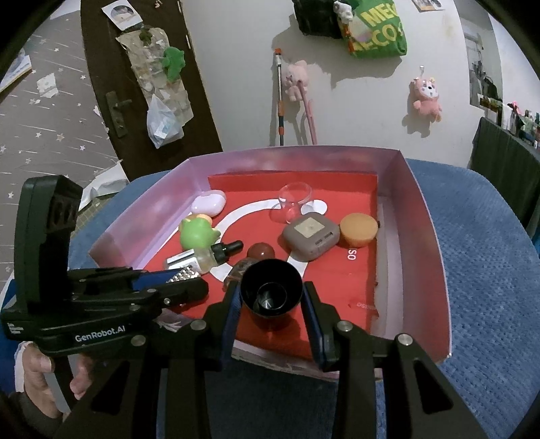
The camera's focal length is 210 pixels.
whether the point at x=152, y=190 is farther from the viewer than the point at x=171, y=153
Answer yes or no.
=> no
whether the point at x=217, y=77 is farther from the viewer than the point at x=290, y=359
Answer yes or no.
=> yes
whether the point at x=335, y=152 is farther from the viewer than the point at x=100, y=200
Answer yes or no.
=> no
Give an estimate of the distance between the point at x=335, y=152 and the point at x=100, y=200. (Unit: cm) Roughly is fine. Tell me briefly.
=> Close to 93 cm.
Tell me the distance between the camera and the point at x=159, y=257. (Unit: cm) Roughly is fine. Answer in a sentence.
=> The camera is 24 cm from the point at x=159, y=257.
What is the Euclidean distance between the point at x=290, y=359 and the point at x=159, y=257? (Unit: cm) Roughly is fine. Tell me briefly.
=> Roughly 20 cm.
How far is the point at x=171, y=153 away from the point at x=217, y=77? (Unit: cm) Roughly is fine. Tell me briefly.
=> roughly 64 cm
